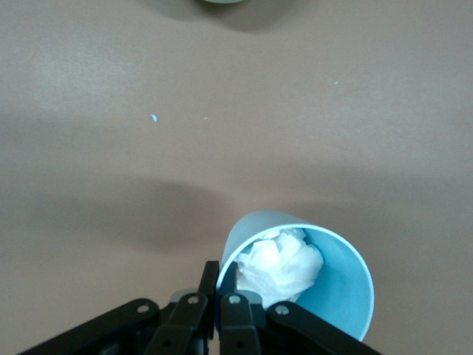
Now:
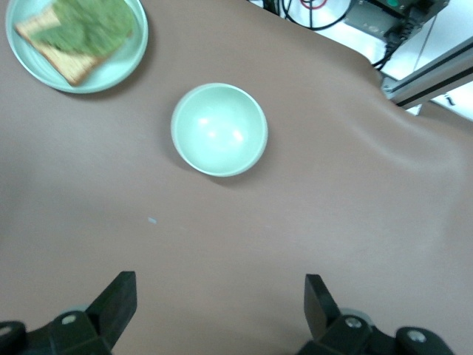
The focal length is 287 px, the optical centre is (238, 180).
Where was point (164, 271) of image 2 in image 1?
[195, 188]
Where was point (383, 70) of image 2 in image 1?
out of view
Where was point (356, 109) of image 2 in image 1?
out of view
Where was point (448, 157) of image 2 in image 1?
out of view
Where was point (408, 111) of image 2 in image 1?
out of view
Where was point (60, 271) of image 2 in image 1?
[50, 224]
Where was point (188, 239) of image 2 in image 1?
[217, 133]
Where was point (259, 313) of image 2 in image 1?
[346, 215]
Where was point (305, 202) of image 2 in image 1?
[391, 27]
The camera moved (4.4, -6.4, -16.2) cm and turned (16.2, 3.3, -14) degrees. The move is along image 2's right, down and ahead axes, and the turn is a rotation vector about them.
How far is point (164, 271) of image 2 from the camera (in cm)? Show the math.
Match in image 1: (195, 188)
Lens distortion: small
With the camera's turn undone = (195, 188) rotated by (-16.2, -3.3, 14) degrees = (165, 258)
Parallax in y = 258 - 271 = -13 px
Pixels from centre = 258 - 180 = 78 px
Depth = (focal length * move down - pixels from centre * move ahead) / parallax = (287 * (-6.4) - 78 * (-16.2)) / (-13) = (-1836.8 - (-1263.6)) / (-13) = -573.2 / (-13) = 44.1 cm
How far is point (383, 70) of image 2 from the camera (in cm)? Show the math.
Match in image 1: out of view, so can't triangulate
Depth by eye ~ 50.2 cm
